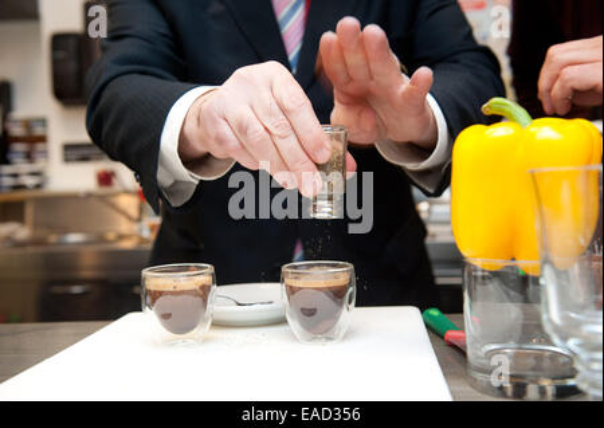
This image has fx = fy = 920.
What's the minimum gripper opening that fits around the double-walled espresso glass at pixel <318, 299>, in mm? About 60 millimetres
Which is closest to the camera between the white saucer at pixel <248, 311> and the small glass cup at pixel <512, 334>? The small glass cup
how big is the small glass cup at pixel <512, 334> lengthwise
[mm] About 108 millimetres
